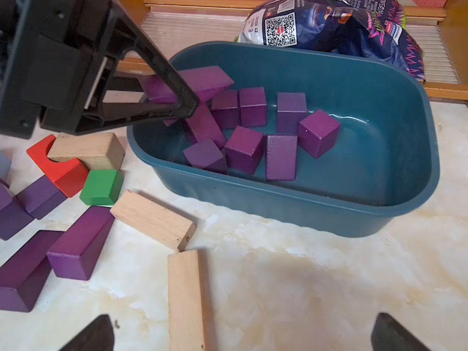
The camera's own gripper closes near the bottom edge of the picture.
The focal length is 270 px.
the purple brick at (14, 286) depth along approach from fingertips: 8.0 cm
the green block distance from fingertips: 21.2 cm
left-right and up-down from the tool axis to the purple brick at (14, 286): left by 16.9 cm and down by 6.9 cm
